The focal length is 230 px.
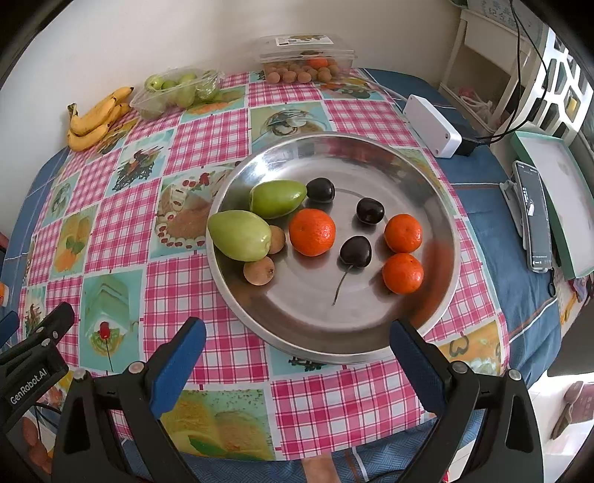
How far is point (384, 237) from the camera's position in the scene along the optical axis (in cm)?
20.1

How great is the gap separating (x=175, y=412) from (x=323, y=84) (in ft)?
1.716

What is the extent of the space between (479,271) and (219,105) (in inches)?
17.76

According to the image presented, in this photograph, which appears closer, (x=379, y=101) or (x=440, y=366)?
(x=440, y=366)

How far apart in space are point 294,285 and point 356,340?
0.232 feet

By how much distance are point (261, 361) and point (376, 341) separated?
92 mm

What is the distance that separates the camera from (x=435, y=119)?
23.8 centimetres

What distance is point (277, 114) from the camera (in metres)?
0.295

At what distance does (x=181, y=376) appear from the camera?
0.246 feet

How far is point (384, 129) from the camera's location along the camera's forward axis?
28.4cm

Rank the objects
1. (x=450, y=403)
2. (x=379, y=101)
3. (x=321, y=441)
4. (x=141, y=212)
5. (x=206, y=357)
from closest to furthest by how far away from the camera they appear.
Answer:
1. (x=450, y=403)
2. (x=321, y=441)
3. (x=206, y=357)
4. (x=141, y=212)
5. (x=379, y=101)

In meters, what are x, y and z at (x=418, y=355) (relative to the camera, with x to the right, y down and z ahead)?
(0.049, 0.040, 0.075)

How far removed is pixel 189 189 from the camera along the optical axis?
9.57 inches

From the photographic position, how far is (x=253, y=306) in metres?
0.170

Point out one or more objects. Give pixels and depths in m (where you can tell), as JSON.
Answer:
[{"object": "steel plate", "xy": [427, 178], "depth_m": 0.204}, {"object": "phone", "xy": [535, 219]}, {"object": "green-rimmed tray", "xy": [557, 197]}, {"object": "white box", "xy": [433, 125], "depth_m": 0.246}]

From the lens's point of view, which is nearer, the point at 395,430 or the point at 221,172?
the point at 395,430

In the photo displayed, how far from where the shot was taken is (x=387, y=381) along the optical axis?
157 millimetres

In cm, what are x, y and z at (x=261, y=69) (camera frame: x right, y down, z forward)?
(-7.7, -41.7, 38.2)
